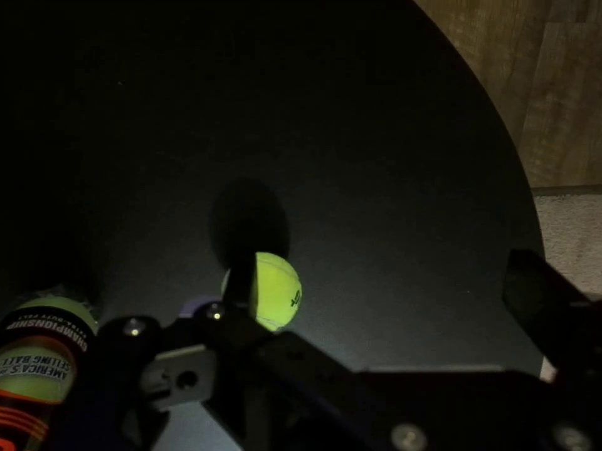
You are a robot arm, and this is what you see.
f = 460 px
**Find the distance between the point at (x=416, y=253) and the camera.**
Approximately 44.7 cm.

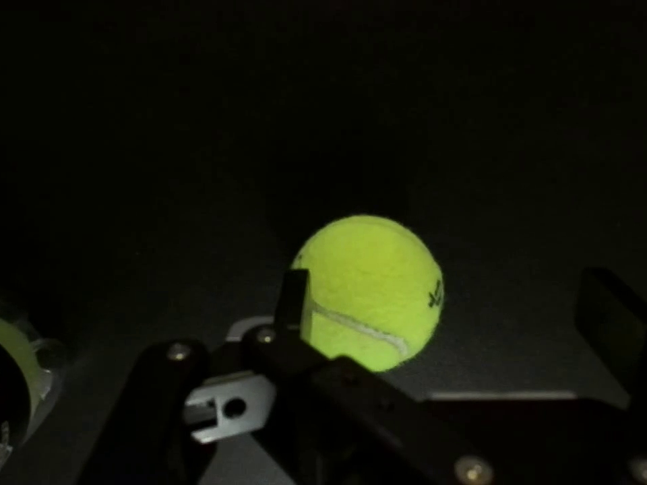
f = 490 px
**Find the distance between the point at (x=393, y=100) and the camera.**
Approximately 23.6 cm.

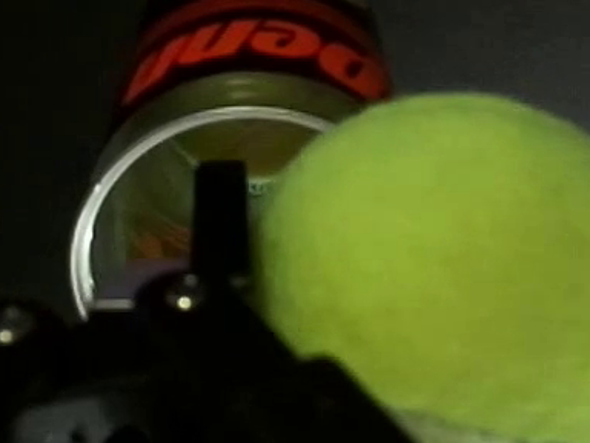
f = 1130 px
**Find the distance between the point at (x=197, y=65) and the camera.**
Approximately 25.0 cm.

